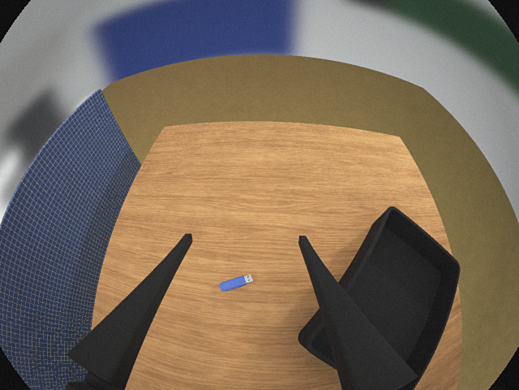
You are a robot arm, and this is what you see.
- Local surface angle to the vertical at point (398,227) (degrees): 0
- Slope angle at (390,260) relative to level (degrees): 0
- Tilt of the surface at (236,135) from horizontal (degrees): 0
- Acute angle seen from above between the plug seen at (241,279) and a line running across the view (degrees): 20
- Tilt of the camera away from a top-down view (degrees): 35
